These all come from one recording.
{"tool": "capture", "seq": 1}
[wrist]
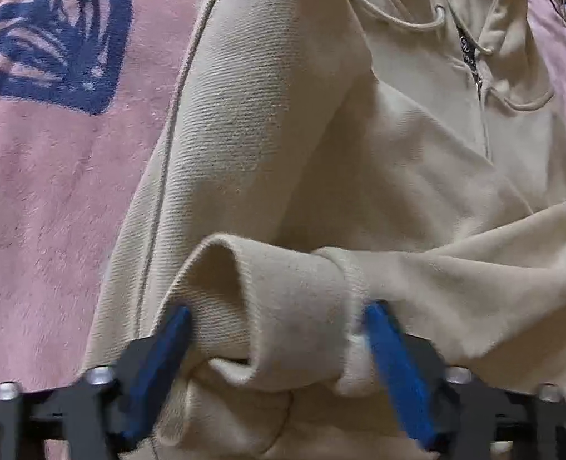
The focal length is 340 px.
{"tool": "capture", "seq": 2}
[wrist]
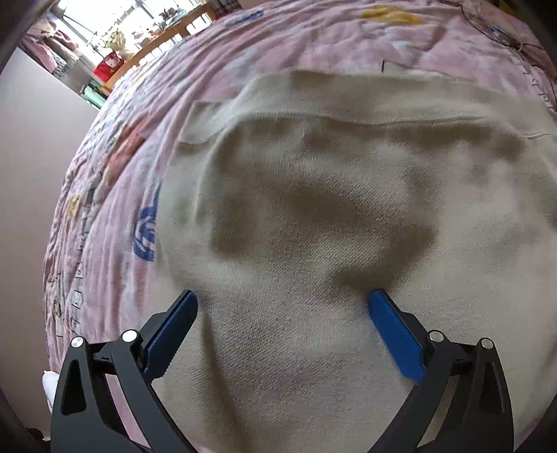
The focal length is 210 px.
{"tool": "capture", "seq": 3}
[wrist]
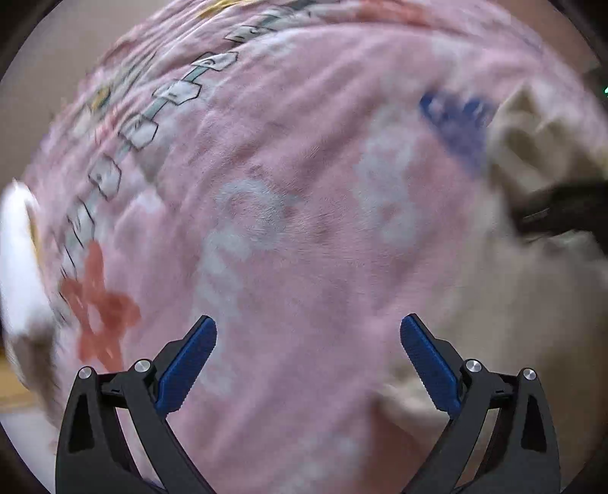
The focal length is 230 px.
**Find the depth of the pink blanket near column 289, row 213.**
0.157 meters.

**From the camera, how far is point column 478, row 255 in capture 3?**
0.142 meters.

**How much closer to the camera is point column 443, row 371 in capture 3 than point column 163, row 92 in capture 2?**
0.268 meters.

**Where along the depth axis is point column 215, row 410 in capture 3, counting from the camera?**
0.147 meters.

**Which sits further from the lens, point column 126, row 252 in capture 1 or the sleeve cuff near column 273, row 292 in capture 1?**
Point column 126, row 252 in capture 1.

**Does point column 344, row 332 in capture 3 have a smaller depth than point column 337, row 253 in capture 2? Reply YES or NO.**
NO.

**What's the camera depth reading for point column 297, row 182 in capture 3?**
0.158 meters.

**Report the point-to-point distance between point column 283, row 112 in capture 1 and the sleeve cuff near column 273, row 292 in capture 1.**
0.065 meters.

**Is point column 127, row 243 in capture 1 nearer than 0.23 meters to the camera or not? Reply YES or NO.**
YES.

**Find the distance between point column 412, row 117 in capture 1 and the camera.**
0.192 meters.

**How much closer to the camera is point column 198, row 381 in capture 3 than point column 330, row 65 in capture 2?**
0.060 meters.

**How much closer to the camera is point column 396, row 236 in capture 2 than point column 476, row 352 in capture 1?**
0.035 meters.

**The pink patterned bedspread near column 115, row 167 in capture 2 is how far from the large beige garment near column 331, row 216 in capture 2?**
0.413 meters.

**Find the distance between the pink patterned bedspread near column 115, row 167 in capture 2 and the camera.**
0.312 meters.

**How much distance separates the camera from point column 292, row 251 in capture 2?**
0.129 meters.

